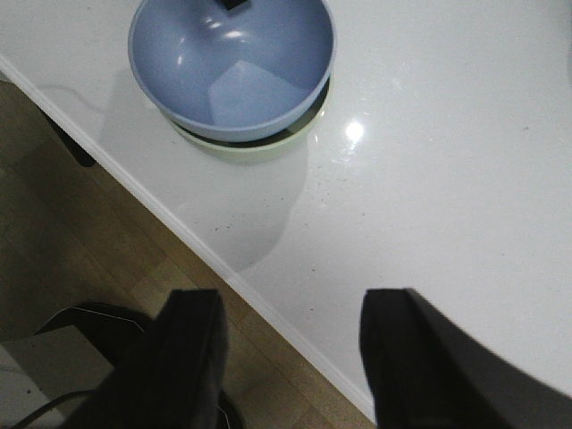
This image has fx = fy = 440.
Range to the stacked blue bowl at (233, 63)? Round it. Roughly 15 inches.
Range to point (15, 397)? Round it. Roughly 24 inches.
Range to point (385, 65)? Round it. Roughly 16 inches.
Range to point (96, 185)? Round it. Roughly 47 inches.
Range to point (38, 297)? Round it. Roughly 43 inches.
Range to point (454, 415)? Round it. Roughly 3 inches.
